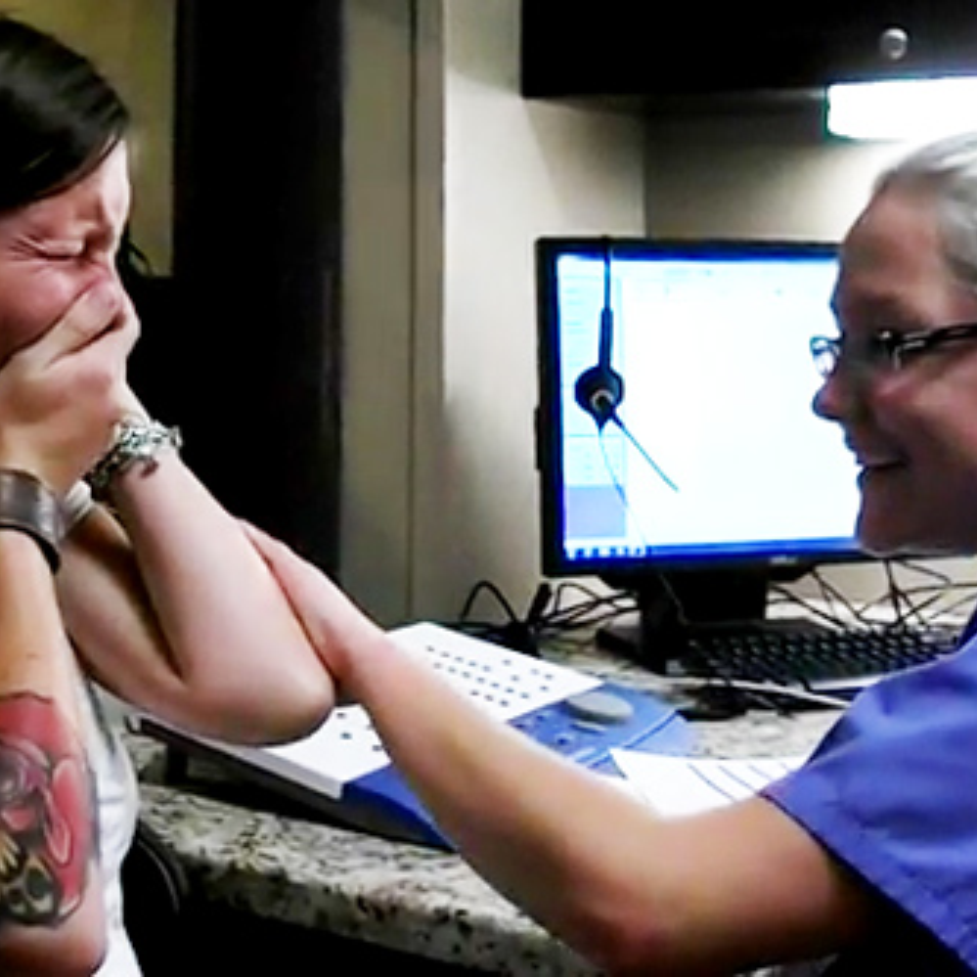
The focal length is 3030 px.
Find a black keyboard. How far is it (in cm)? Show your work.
Position in the image: (811, 655)
Opposite edges: (673, 664), (954, 646)
Size in pixels = √((954 − 673)² + (664 − 646)²) = 282 px
Real size ≈ 30.3 cm
Distance = focal length × real size ÷ size in pixels = 3030 × 30.3 ÷ 282 = 325.6 cm
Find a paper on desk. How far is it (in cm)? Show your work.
Position in the image: (696, 778)
Opposite edges: (617, 781), (805, 758)
Size in pixels = √((805 − 617)² + (781 − 758)²) = 189 px
Real size ≈ 16.7 cm
Distance = focal length × real size ÷ size in pixels = 3030 × 16.7 ÷ 189 = 267.7 cm
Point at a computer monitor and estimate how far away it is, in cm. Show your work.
Position in the image: (688, 421)
Opposite edges: (655, 242), (726, 620)
Size in pixels = √((726 − 655)² + (620 − 242)²) = 385 px
Real size ≈ 42.1 cm
Distance = focal length × real size ÷ size in pixels = 3030 × 42.1 ÷ 385 = 331.3 cm
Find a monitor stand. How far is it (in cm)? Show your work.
Position in the image: (693, 611)
Opposite edges: (597, 635), (805, 570)
Size in pixels = √((805 − 597)² + (635 − 570)²) = 218 px
Real size ≈ 24.5 cm
Distance = focal length × real size ÷ size in pixels = 3030 × 24.5 ÷ 218 = 340.5 cm
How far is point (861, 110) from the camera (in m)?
3.443
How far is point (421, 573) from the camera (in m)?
3.388
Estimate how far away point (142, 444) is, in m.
2.642
